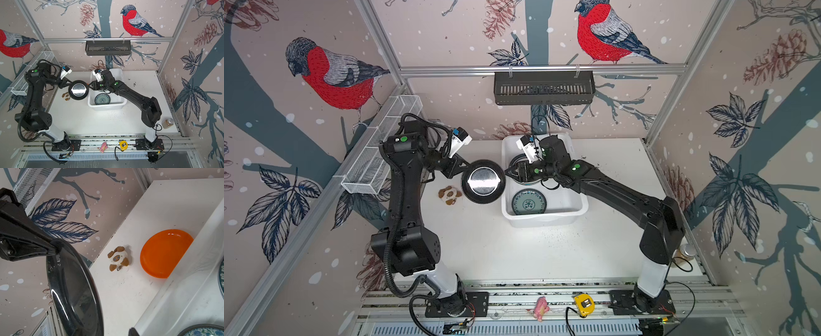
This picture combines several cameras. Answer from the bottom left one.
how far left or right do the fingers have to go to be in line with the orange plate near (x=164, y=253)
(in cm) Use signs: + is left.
-18.5

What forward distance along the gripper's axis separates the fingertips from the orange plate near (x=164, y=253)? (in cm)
27.9

